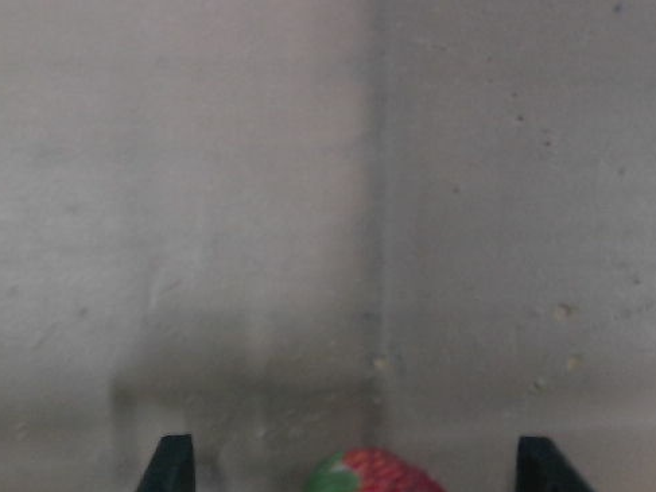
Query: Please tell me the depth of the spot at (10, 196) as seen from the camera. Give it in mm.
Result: 139 mm
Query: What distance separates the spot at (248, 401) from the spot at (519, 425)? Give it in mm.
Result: 74 mm
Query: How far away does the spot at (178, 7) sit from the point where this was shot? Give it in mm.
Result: 143 mm
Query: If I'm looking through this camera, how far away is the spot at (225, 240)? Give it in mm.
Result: 150 mm
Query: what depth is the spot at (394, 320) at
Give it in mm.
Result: 161 mm
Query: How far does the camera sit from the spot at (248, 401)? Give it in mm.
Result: 154 mm
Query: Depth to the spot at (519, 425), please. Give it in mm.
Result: 171 mm
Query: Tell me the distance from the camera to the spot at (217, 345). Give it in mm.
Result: 152 mm
